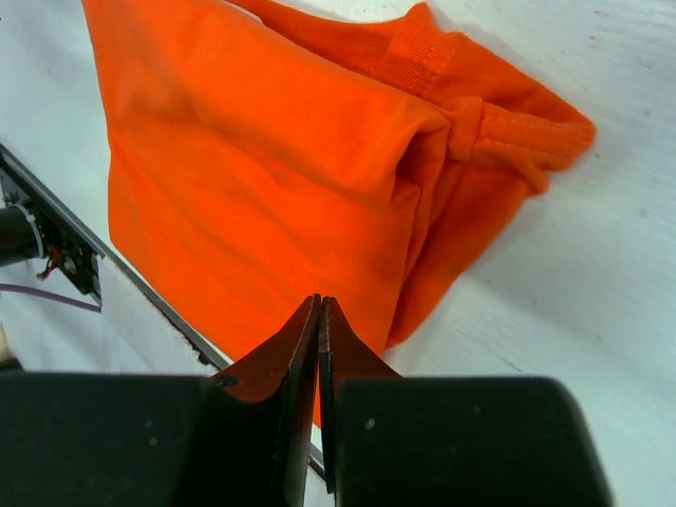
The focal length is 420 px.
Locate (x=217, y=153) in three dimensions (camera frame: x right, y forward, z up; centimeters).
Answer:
(-6.3, 21.4, 5.5)

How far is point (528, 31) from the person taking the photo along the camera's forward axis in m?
0.138

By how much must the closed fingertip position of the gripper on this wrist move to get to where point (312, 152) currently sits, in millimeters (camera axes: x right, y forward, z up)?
(-3, -10, 53)

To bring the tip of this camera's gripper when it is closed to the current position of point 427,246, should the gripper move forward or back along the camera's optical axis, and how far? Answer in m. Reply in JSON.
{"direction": "forward", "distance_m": 0.023}

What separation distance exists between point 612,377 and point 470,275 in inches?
2.57

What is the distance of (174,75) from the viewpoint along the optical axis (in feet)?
0.596

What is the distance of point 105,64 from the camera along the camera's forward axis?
0.811 ft

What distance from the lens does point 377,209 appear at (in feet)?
0.507

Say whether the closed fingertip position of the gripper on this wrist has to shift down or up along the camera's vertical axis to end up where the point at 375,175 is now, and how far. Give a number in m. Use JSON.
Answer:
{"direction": "up", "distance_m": 0.042}

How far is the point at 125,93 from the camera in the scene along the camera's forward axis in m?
0.244

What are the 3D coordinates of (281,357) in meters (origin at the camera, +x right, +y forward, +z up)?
(-0.012, 0.090, -0.021)

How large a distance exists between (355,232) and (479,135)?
0.063 m

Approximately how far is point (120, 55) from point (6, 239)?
1.051ft

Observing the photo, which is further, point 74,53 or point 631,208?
point 74,53

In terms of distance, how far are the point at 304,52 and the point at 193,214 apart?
12.9cm

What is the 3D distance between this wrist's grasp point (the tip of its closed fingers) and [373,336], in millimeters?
58

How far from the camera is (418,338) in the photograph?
20.7cm

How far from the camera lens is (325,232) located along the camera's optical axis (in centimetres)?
18.3

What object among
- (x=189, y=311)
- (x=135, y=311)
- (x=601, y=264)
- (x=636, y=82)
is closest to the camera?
(x=636, y=82)

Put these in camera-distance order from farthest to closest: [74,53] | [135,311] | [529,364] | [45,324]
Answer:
[45,324] → [135,311] → [74,53] → [529,364]

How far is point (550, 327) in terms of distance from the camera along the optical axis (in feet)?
0.541

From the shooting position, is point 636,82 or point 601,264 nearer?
point 636,82

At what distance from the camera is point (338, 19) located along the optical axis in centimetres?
17.7

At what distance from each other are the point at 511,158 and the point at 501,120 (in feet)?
0.040

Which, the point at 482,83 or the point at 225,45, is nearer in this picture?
the point at 482,83

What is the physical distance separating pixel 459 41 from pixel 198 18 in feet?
0.357

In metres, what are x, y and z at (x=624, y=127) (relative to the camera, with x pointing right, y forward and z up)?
(0.092, 0.131, 0.042)
